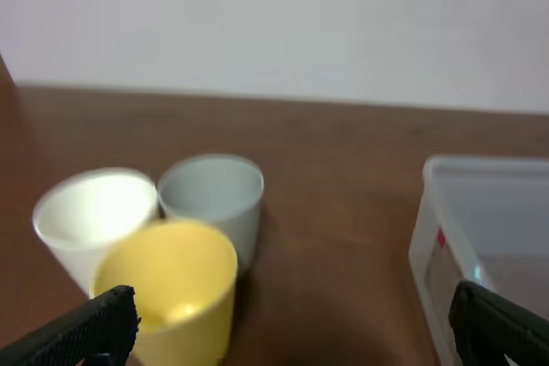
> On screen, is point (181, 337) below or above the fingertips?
below
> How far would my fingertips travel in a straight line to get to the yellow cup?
150 millimeters
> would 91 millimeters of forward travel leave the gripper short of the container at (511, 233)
yes
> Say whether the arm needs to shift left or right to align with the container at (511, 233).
right
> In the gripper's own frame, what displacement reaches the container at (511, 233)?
right by 206 millimeters, then down by 101 millimeters, then forward by 179 millimeters
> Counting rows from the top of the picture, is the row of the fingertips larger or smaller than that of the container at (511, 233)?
larger
